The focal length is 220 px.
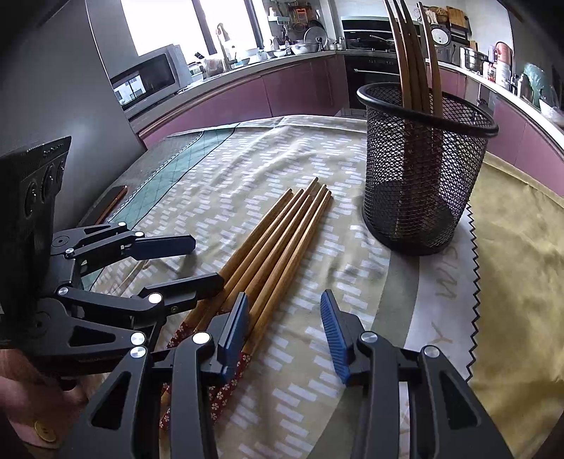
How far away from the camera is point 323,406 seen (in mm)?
90

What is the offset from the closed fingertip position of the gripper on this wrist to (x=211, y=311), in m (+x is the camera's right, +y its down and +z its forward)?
(-0.047, 0.007, 0.000)

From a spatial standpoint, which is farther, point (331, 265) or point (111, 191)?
point (111, 191)

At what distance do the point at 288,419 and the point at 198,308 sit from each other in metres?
0.088

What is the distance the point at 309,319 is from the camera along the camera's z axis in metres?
0.124

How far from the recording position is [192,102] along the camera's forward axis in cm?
62.8

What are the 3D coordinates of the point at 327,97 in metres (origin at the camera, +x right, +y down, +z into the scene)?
(0.422, -1.398, 1.686)

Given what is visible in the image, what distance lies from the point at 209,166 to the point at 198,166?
0.93 inches

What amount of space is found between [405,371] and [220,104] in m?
0.979

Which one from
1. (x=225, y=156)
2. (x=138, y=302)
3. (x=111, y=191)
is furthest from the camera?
(x=111, y=191)

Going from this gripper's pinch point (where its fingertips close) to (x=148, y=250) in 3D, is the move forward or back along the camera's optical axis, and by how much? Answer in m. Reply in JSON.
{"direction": "forward", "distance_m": 0.020}

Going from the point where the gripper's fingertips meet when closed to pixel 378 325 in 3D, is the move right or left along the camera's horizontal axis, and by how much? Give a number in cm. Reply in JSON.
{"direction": "right", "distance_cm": 5.4}

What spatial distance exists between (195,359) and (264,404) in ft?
0.200

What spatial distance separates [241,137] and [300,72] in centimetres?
136.9

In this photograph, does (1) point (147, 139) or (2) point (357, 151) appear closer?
(2) point (357, 151)

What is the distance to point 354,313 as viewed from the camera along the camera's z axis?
0.120 metres

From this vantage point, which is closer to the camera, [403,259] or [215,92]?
[403,259]

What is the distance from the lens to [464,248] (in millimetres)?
124

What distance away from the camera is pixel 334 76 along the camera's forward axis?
1.712m

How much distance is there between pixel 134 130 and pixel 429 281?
30.11 inches

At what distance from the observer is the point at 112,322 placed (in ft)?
0.281

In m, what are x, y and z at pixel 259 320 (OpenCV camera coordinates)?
(-0.014, 0.045, 0.123)

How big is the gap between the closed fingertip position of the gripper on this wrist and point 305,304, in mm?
13

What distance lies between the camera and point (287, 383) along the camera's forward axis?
10.2 centimetres

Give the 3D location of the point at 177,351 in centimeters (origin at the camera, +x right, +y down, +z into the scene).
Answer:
(-3.9, 4.0, 6.7)

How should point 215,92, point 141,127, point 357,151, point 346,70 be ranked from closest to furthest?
point 357,151 → point 141,127 → point 215,92 → point 346,70

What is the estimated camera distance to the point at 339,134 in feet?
0.842
